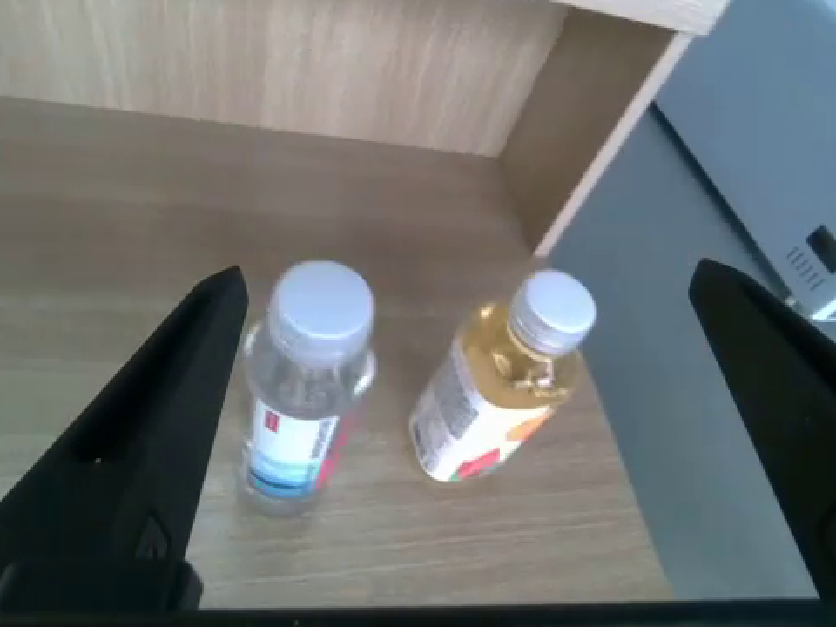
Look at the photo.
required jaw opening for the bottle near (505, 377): 0.066 m
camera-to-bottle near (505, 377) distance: 0.297 m
